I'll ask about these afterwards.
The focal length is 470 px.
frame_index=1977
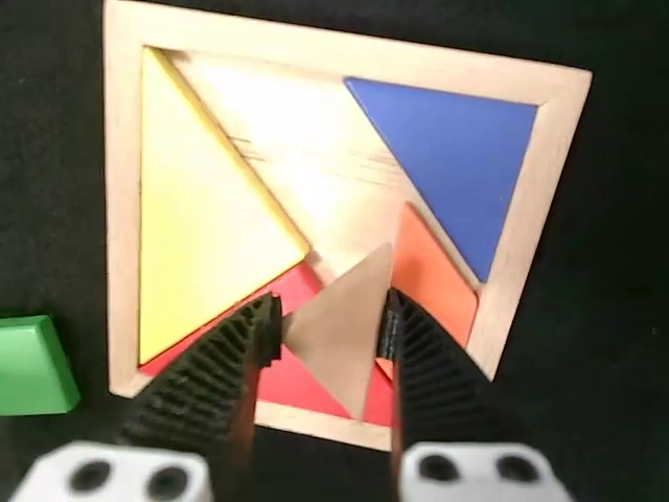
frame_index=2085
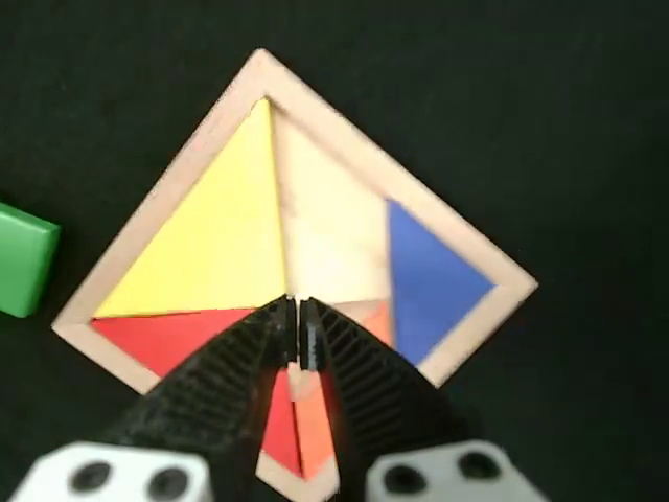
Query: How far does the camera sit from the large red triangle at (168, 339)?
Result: It's roughly 17.8 cm from the lens.
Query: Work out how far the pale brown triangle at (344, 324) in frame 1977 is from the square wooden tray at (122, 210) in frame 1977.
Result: I'd say 8.0 cm.
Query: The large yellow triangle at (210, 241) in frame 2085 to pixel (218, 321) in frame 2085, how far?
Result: Just about 3.0 cm.
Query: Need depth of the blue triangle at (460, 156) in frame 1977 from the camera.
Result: Somewhere near 12.7 cm.
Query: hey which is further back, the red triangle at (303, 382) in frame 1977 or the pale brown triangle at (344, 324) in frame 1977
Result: I think the red triangle.
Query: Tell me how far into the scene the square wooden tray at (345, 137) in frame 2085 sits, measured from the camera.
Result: 16.5 cm from the camera.
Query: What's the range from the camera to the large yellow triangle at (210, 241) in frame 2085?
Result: Depth: 17.0 cm.
